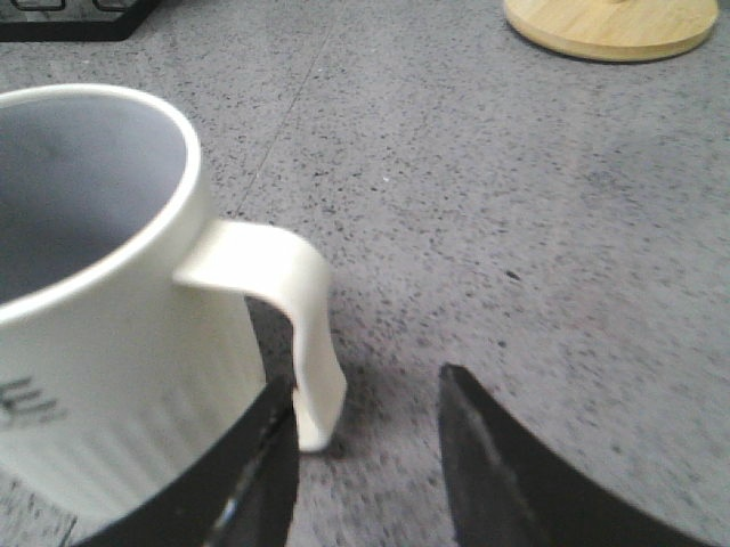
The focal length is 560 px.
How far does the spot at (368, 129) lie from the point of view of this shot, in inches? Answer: 11.0
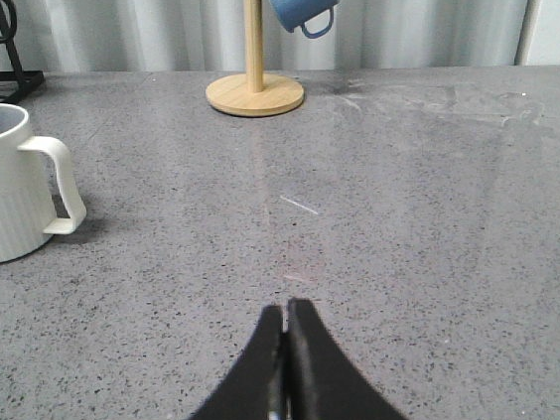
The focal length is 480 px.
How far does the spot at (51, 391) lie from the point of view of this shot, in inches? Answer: 10.3
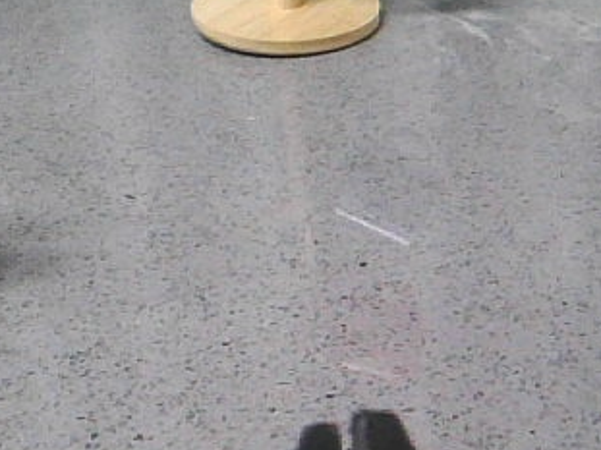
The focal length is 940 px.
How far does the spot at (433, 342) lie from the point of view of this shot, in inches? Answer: 13.4
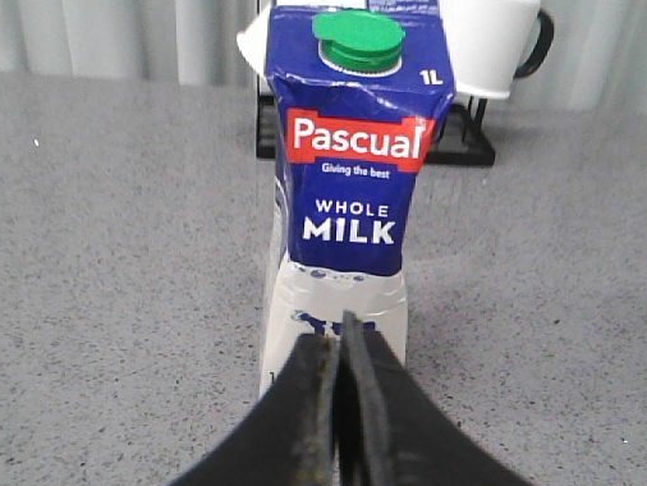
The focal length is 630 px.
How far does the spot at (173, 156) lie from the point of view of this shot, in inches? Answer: 21.7
